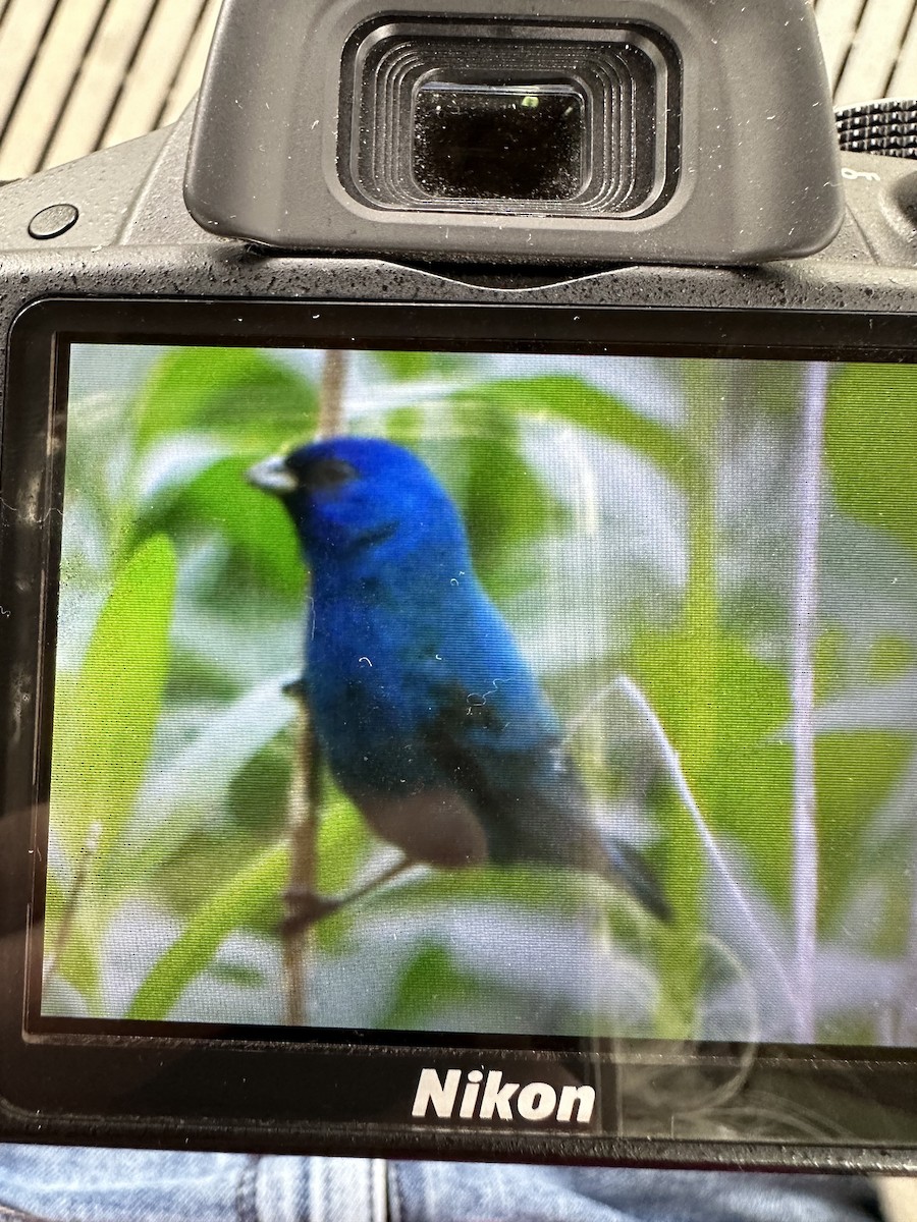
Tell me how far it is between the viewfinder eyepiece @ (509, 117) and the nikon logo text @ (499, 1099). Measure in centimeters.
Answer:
Best guess: 6.6 centimeters.
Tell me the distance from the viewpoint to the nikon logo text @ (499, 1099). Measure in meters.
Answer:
I'd estimate 0.097 meters.
